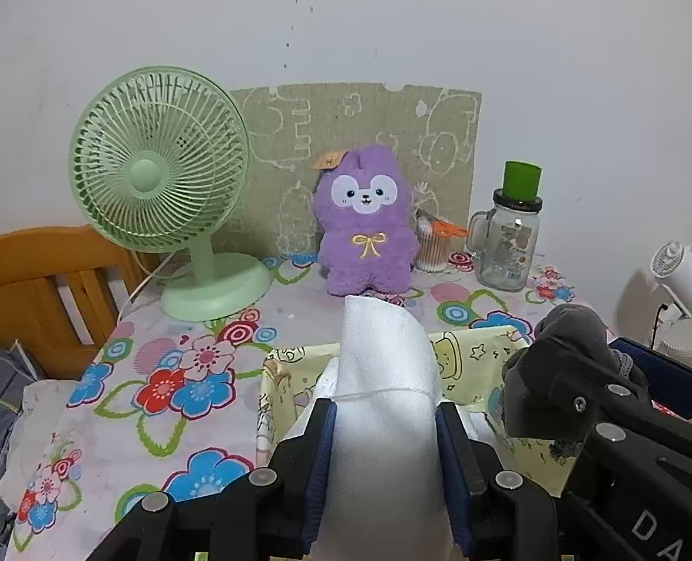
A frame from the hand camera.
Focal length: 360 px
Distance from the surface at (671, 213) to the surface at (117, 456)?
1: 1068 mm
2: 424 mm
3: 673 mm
1: 1068 mm
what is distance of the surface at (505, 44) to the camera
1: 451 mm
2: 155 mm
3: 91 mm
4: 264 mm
1: 451 mm
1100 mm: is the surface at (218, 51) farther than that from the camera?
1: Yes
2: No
2: No
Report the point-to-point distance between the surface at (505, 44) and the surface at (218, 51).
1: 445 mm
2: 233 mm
1: 445 mm
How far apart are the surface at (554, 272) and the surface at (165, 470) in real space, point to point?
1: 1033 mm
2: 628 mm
2: 628 mm
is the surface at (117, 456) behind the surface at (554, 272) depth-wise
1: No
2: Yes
1: No
